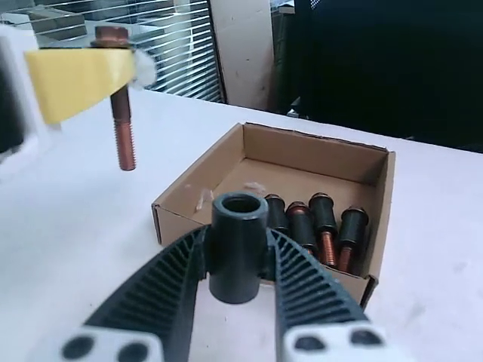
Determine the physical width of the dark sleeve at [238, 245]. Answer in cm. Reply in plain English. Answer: Edge to edge, the dark sleeve at [238, 245] spans 2cm.
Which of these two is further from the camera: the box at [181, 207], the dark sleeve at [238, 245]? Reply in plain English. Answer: Between the box at [181, 207] and the dark sleeve at [238, 245], the one lying at greater depth is the box.
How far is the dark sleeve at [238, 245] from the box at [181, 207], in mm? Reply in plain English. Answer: The estimated distance from the box at [181, 207] to the dark sleeve at [238, 245] is 163mm.
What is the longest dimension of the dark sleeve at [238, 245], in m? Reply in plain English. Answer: The estimated length of the dark sleeve at [238, 245] is 0.04m.
